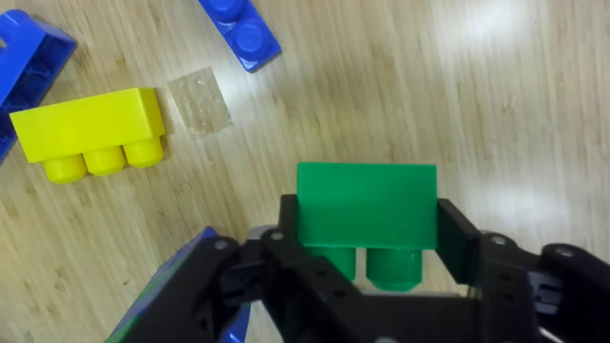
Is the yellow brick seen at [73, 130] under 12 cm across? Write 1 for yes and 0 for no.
1
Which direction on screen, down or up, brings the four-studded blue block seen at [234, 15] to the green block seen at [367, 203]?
down
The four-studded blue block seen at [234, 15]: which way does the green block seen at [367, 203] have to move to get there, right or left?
left
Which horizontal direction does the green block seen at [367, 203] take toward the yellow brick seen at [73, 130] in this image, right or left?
left
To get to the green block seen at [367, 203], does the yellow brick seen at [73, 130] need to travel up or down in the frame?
down
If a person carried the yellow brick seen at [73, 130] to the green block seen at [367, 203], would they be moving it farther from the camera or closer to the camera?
closer
